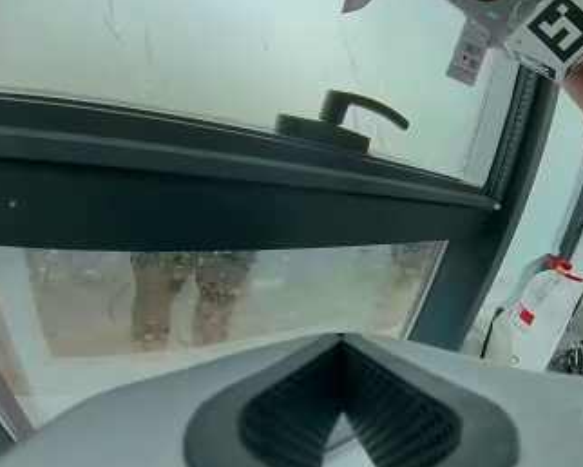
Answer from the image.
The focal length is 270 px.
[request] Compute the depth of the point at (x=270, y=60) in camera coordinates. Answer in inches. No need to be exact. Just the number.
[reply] 10
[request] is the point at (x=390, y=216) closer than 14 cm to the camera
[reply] No.
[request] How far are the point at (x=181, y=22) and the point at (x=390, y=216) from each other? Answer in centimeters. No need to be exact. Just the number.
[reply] 31
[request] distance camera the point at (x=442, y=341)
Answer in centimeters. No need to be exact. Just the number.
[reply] 63
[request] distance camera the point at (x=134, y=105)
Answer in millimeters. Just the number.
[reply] 213
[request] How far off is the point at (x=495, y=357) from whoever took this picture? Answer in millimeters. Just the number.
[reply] 628
